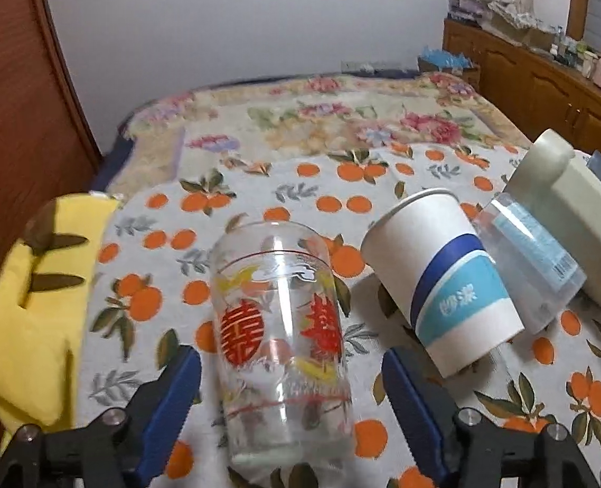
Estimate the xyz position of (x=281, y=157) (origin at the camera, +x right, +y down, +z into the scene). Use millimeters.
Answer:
(-46, -216, 789)

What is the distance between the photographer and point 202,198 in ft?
0.88

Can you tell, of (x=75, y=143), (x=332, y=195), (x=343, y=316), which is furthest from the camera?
(x=75, y=143)

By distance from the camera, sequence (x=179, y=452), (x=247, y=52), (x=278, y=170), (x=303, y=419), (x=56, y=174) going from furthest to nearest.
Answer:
(x=247, y=52) > (x=56, y=174) > (x=278, y=170) > (x=179, y=452) > (x=303, y=419)

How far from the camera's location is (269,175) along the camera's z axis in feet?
0.94

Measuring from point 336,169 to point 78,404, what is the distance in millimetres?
274

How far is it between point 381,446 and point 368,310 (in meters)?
0.08

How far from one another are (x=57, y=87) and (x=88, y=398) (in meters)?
1.01

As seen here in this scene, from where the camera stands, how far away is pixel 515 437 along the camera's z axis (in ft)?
0.20

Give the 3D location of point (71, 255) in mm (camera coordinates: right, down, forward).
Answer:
(-305, 9, 355)

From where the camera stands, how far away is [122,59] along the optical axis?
4.893 ft

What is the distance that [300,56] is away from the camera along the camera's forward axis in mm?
1800

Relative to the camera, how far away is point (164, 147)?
81.8 cm

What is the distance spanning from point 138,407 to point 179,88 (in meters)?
2.08

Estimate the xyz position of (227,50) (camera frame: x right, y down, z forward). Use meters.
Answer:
(-0.423, -1.169, 1.660)

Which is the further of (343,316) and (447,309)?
(343,316)

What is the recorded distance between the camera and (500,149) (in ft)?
1.10

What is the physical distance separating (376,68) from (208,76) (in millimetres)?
1109

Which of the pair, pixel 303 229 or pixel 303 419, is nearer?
pixel 303 419

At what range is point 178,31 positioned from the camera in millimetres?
1484

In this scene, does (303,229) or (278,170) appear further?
(278,170)

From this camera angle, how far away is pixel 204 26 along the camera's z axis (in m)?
1.51

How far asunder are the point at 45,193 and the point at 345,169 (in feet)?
2.55
